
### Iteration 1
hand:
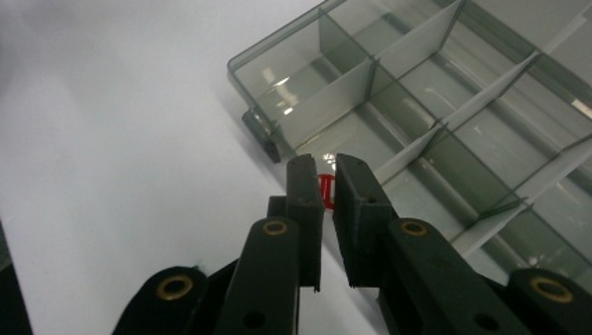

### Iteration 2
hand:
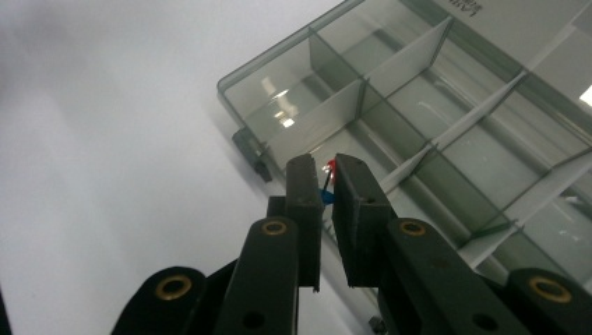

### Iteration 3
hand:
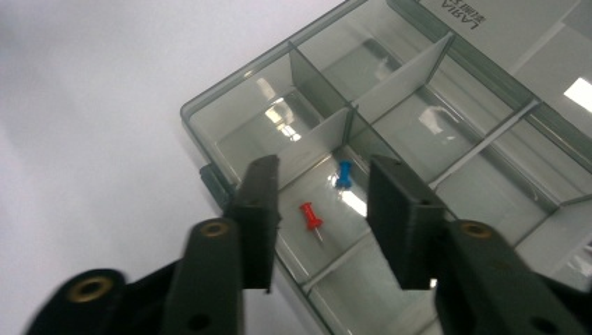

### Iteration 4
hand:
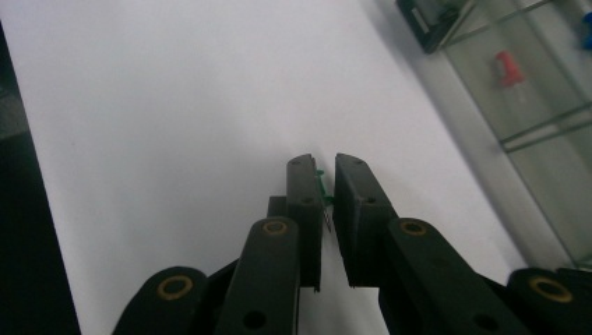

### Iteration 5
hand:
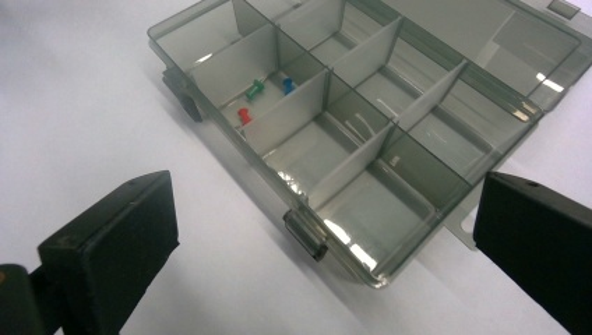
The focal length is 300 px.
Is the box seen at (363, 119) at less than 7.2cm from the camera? no
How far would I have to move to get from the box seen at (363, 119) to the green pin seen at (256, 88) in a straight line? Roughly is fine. 8cm
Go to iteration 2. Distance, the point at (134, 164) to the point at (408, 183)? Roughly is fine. 17cm
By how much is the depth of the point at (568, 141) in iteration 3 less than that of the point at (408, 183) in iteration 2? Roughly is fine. 5cm
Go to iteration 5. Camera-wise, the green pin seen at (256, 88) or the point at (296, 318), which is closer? the point at (296, 318)
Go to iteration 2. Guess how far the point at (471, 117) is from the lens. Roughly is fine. 15cm
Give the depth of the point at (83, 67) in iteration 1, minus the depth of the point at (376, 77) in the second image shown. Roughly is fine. 6cm
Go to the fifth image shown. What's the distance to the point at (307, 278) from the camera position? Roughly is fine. 16cm
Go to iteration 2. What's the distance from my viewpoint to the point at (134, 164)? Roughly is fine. 20cm
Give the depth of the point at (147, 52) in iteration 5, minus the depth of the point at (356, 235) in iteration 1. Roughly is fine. 16cm
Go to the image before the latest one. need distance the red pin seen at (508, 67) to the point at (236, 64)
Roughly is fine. 11cm
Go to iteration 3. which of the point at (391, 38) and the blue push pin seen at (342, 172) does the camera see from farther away the point at (391, 38)
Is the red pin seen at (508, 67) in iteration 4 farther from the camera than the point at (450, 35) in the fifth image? no
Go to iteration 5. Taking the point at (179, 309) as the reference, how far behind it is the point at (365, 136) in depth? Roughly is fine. 3cm
